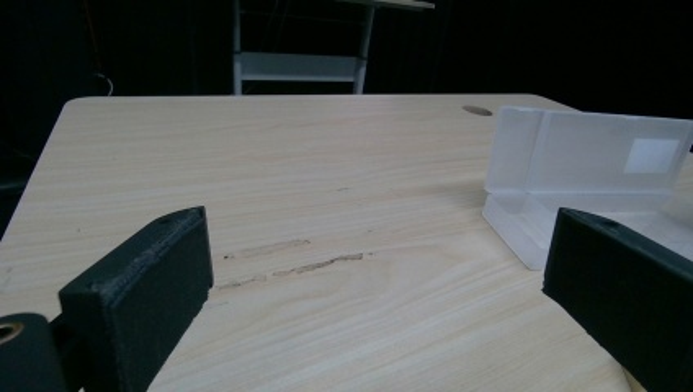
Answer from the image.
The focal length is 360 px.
The z-distance from the camera to the spot at pixel <299, 69> is 179.1 cm.
The z-distance from the camera to the spot at pixel <157, 307> is 6.6 cm.
The z-distance from the camera to the spot at pixel <411, 294> is 21.7 cm.
The z-distance from the camera to the spot at pixel <149, 64> is 151.1 cm.
The z-distance from the camera to the spot at pixel <468, 342> is 19.3 cm.
The z-distance from the camera to the spot at pixel <277, 98> is 49.5 cm.
By my estimate, the spot at pixel <466, 322> is 20.4 cm from the camera.
